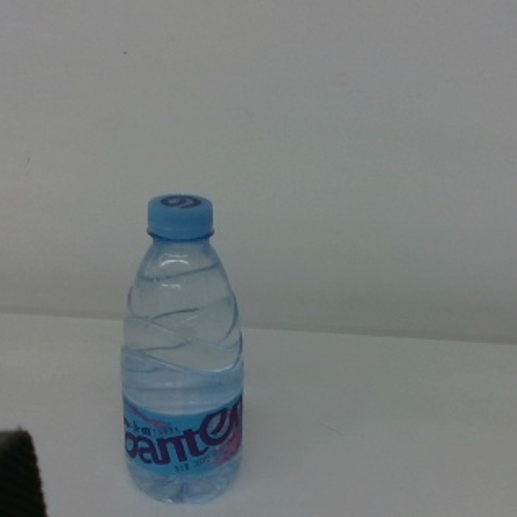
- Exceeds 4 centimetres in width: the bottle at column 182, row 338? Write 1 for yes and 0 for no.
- 1
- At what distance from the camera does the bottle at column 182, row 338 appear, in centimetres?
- 36.3 centimetres.
